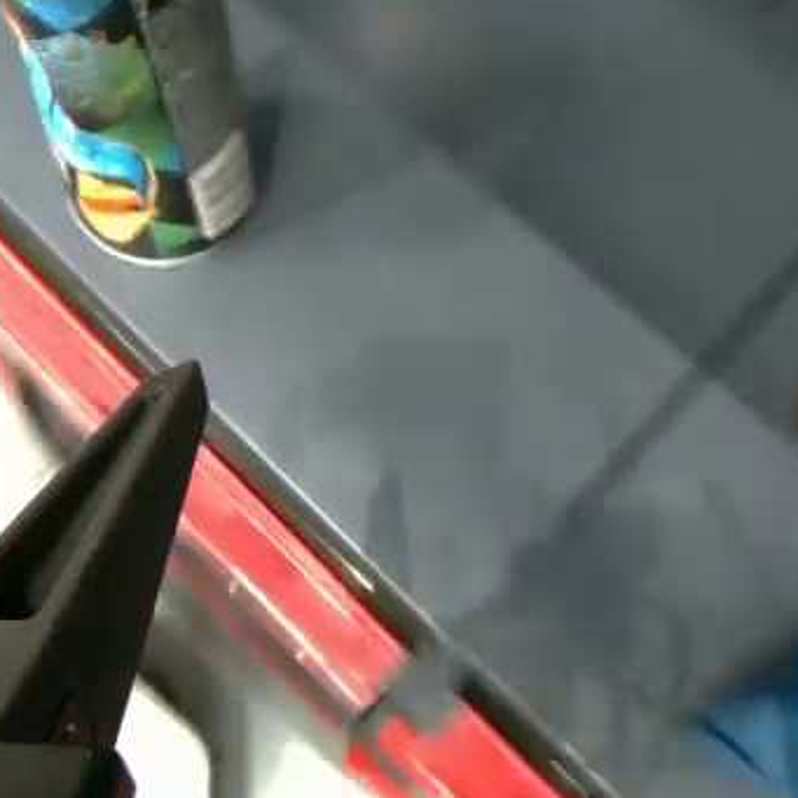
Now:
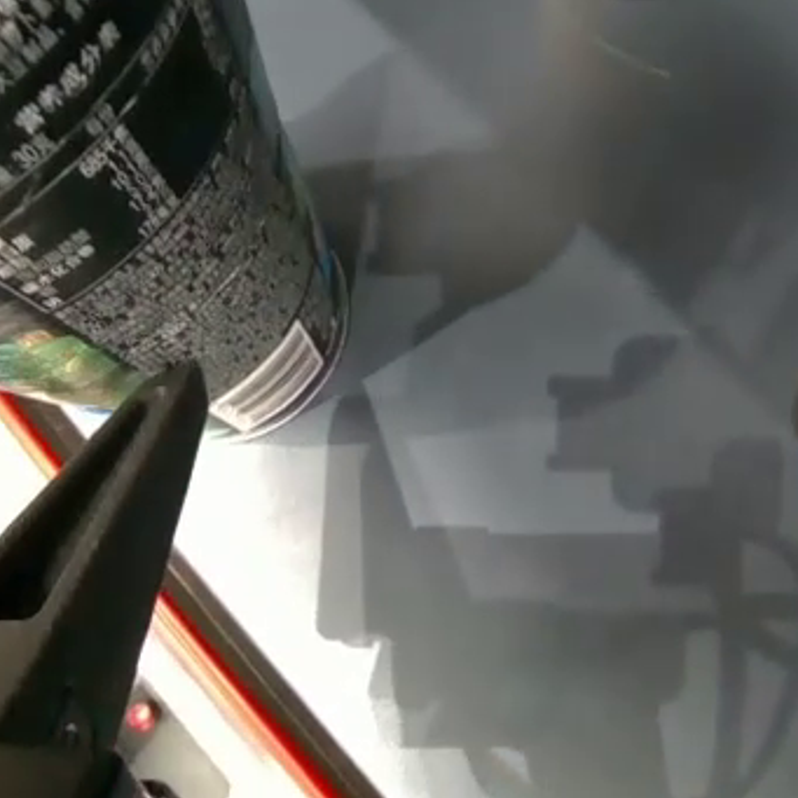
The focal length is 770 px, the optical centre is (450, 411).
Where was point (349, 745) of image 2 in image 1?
[222, 411]
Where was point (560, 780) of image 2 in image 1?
[373, 422]
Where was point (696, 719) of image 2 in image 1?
[467, 382]
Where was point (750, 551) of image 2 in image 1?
[500, 282]
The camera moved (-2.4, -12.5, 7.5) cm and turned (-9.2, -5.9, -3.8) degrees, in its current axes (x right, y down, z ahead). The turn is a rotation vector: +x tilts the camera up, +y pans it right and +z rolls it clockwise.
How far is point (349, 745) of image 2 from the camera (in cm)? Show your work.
Same point in image 1: (222, 411)
Lens distortion: small
Corrected for the turn = (222, 411) rotated by (9.2, 5.9, 3.8) degrees = (308, 275)
Parallax in y = 275 − 745 = -470 px
Pixels from centre = 275 − 411 = -136 px
Depth = (focal length × move down − pixels from centre × move ahead) ÷ parallax = (770 × (-12.5) − (-136) × 7.5) ÷ (-470) = (-9625 − (-1020)) ÷ (-470) = -8605 ÷ (-470) = 18.3 cm
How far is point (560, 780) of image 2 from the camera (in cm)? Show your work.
Same point in image 1: (373, 422)
Lens distortion: small
Corrected for the turn = (373, 422) rotated by (9.2, 5.9, 3.8) degrees = (456, 295)
Parallax in y = 295 − 780 = -485 px
Pixels from centre = 295 − 411 = -116 px
Depth = (focal length × move down − pixels from centre × move ahead) ÷ parallax = (770 × (-12.5) − (-116) × 7.5) ÷ (-485) = (-9625 − (-870)) ÷ (-485) = -8755 ÷ (-485) = 18.1 cm
